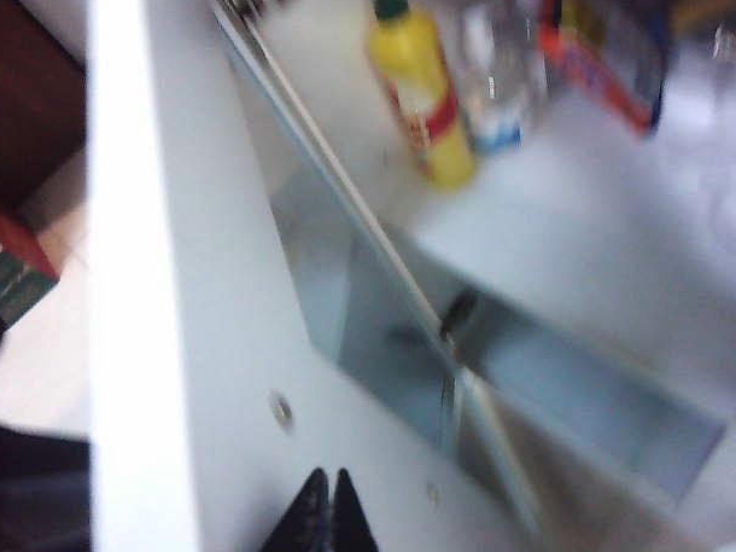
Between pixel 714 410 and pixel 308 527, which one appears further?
pixel 714 410

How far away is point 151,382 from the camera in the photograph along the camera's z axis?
0.098 meters

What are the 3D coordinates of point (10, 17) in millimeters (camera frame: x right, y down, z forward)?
(-970, -700, 1489)

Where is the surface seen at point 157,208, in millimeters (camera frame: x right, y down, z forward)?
(-47, -15, 123)

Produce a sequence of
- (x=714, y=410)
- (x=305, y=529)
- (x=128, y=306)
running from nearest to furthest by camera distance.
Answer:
(x=305, y=529) → (x=128, y=306) → (x=714, y=410)

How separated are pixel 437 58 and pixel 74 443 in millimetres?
404

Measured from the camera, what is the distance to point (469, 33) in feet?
1.602

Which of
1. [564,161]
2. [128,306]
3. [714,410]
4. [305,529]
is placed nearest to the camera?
[305,529]

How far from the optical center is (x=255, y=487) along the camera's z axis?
10.0 cm

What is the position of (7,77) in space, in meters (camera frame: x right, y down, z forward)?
(-1.009, -0.555, 1.547)

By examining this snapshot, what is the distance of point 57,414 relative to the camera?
1247mm

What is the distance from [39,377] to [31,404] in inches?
2.59

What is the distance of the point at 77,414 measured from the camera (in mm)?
1228

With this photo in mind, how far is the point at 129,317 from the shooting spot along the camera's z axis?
10.8 cm

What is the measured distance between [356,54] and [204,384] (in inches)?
16.47

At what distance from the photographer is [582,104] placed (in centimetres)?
58.7

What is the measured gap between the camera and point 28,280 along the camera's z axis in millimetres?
1456

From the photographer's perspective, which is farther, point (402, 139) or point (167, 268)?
point (402, 139)

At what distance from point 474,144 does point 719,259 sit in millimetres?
253

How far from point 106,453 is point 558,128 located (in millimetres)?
579

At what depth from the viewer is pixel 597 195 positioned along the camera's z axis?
1.724 feet

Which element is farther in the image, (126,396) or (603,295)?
(603,295)

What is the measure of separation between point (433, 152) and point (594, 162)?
6.36 inches
